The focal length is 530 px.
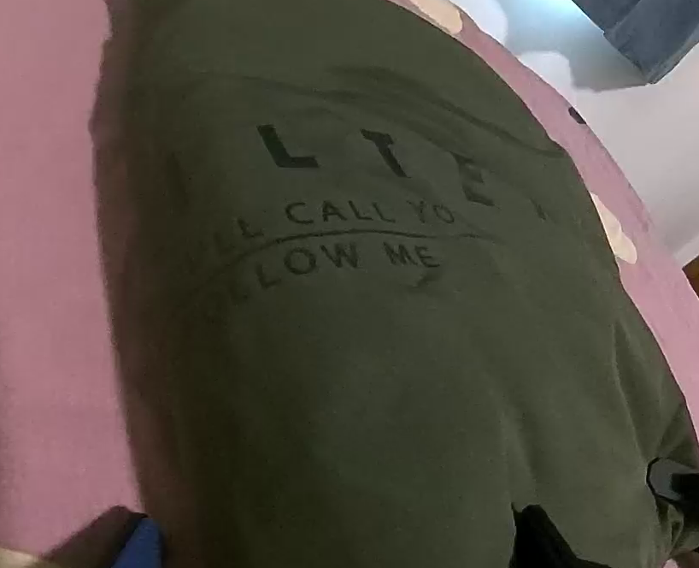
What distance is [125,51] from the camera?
0.679ft

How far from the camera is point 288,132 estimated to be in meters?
0.14

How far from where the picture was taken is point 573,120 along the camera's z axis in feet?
2.27

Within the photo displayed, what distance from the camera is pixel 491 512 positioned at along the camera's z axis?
0.09m

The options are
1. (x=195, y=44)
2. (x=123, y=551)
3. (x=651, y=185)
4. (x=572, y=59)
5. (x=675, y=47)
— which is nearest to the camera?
(x=123, y=551)

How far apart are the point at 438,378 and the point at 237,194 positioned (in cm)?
6.4

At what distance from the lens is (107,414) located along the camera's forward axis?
0.12 metres

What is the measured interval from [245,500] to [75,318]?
0.236 feet

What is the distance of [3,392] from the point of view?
10.3 cm

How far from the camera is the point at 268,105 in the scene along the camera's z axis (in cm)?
14.6

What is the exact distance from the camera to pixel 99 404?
4.59 inches

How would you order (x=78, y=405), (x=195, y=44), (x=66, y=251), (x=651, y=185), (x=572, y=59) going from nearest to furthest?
1. (x=78, y=405)
2. (x=66, y=251)
3. (x=195, y=44)
4. (x=572, y=59)
5. (x=651, y=185)

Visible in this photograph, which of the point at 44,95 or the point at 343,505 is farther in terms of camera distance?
the point at 44,95

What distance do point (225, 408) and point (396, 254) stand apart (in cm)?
5.3

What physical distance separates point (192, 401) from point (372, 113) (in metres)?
0.11

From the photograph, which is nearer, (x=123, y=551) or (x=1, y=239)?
(x=123, y=551)

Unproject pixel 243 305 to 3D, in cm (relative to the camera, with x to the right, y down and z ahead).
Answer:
(-2.2, 0.4, 10.8)

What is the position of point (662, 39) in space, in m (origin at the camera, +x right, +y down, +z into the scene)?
(0.609, -0.514, 0.821)

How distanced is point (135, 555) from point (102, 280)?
8.1cm

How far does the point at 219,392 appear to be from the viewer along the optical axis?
0.10 meters

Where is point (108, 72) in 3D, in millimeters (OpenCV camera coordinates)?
(-99, -94, 193)

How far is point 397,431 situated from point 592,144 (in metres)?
0.72
